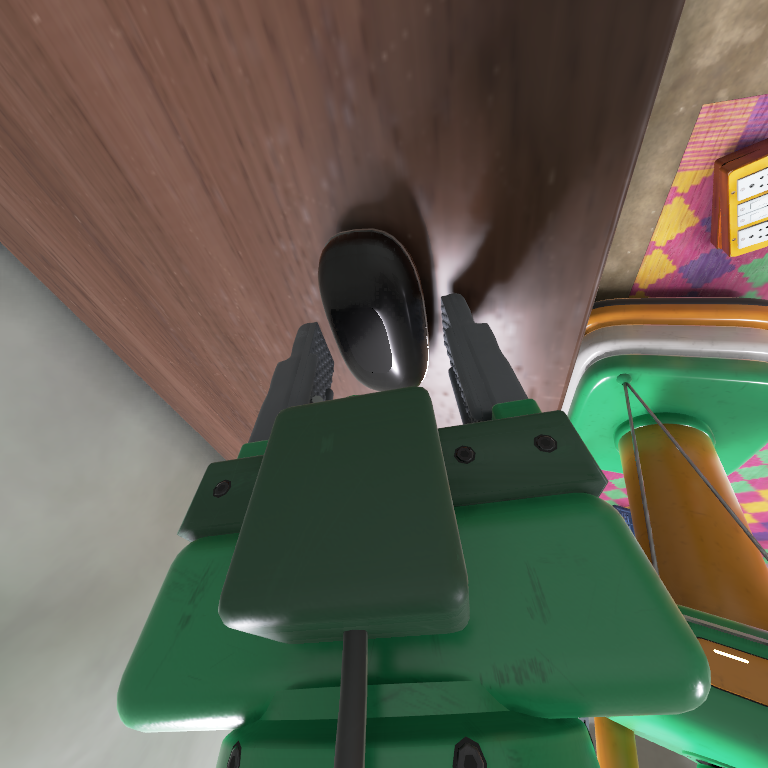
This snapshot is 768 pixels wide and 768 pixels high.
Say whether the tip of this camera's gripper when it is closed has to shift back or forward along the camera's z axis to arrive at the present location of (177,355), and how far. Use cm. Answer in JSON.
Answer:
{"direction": "forward", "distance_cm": 13.6}

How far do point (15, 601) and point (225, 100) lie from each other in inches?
19.14

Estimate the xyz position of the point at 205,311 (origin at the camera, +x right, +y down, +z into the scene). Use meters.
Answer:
(-0.137, -0.055, 0.227)

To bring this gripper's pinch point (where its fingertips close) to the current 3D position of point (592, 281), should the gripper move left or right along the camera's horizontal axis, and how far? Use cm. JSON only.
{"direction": "right", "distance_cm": 8.7}

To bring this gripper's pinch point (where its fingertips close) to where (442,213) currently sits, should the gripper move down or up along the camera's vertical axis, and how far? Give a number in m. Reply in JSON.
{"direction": "up", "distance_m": 0.044}

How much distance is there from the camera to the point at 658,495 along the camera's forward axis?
597 millimetres

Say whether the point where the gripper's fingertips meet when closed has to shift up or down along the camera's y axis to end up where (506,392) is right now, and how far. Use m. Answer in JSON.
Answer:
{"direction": "down", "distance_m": 0.030}

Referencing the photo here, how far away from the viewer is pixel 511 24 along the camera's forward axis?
0.084 metres

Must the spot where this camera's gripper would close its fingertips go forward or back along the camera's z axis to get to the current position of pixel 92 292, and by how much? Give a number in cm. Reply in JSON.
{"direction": "forward", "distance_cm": 10.7}

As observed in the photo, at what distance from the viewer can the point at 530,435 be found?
68 mm

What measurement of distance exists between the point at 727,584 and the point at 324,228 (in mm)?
764

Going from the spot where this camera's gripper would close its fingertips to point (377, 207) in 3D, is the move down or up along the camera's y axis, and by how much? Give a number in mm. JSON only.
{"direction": "up", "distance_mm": 51}

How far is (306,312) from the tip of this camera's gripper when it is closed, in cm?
6.4

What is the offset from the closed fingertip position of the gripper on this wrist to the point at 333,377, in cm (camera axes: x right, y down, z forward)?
(-3.9, 2.2, 7.4)

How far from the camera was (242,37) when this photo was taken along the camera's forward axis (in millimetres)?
106

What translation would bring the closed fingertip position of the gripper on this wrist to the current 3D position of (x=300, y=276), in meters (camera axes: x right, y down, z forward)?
(-0.048, -0.035, 0.016)

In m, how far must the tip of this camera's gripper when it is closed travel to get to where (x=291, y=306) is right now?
0.073

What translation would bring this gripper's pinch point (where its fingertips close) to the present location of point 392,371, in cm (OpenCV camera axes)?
(0.5, 2.1, 0.2)

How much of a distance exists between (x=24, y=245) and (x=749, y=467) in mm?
1862

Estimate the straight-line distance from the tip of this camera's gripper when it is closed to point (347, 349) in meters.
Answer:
0.021
